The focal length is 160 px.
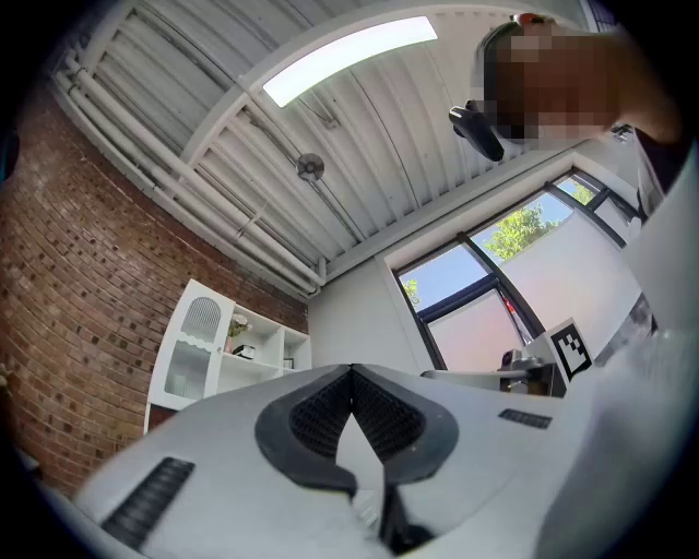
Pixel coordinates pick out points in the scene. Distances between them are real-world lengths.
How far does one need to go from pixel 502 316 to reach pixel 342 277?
186.8cm

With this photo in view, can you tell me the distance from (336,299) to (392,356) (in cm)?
96.5

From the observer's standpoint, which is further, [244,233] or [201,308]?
[244,233]

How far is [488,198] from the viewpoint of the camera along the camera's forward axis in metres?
1.538

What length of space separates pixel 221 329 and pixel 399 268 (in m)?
1.973

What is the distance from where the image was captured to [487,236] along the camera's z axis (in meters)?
1.670

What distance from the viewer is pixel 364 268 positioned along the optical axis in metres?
2.052

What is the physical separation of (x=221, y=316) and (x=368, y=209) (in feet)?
5.658

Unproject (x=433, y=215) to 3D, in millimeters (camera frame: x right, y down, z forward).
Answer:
(959, -743, 1744)

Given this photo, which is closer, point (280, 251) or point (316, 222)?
point (280, 251)

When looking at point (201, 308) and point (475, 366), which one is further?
point (475, 366)

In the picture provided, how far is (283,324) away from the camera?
1686mm

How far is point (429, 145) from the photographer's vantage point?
1333 millimetres

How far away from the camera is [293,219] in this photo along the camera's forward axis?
1733 mm

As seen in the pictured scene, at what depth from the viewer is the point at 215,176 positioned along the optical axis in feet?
3.807

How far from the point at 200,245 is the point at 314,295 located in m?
1.372

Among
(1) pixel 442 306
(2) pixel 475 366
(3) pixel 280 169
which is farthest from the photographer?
(1) pixel 442 306

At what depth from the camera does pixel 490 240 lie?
1625 millimetres

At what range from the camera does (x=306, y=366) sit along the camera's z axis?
4.268 ft

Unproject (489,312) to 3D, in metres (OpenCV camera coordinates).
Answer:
(1.366, 0.334, 1.326)

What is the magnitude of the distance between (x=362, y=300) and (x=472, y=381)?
1716 mm

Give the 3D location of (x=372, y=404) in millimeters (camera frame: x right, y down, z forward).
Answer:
(13, 72, 81)

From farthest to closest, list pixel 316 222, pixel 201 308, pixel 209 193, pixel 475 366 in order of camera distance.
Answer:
pixel 316 222 > pixel 475 366 > pixel 209 193 > pixel 201 308
